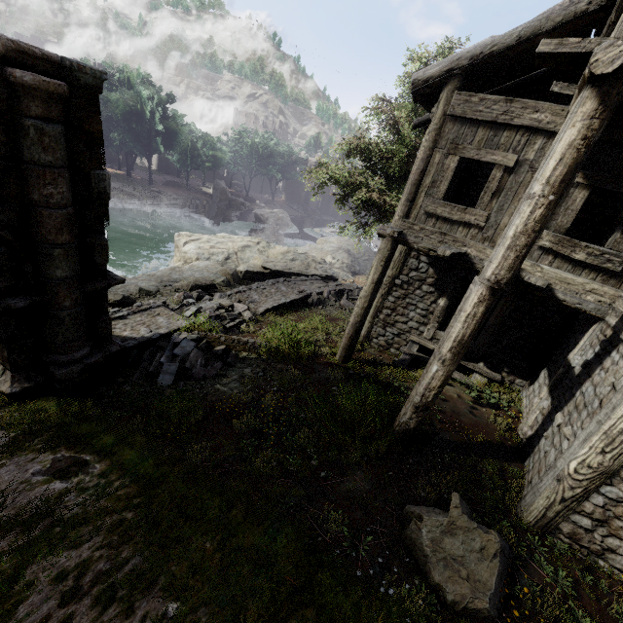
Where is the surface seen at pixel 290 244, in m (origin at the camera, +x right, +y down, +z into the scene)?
(-2.94, -9.36, 43.72)

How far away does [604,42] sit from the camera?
10.9 ft

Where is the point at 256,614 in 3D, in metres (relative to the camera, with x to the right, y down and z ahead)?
(-0.57, 3.14, 3.23)

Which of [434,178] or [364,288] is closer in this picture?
[434,178]

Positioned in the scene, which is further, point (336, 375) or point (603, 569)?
point (336, 375)

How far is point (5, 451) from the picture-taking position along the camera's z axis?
15.2 feet

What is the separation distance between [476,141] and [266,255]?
16595mm

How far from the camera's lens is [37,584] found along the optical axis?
127 inches

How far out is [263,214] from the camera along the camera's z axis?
4506 centimetres

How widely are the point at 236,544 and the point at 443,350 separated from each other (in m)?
4.11

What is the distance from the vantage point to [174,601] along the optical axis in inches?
127

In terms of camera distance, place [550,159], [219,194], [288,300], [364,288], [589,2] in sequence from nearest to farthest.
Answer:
[550,159]
[589,2]
[364,288]
[288,300]
[219,194]

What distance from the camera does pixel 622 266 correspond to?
219 inches

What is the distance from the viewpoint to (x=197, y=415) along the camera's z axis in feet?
20.4

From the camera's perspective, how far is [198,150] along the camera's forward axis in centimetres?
4856

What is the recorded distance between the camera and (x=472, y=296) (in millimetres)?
4859

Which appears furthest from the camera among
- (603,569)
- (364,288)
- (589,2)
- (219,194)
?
(219,194)

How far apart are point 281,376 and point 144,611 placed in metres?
5.27

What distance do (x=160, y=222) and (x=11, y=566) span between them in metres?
34.9

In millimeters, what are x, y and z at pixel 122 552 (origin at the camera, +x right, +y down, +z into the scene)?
(-2174, 2766, 3576)

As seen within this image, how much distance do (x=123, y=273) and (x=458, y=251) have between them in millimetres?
21070

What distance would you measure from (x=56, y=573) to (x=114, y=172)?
50.6 metres

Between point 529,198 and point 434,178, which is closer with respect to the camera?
point 529,198
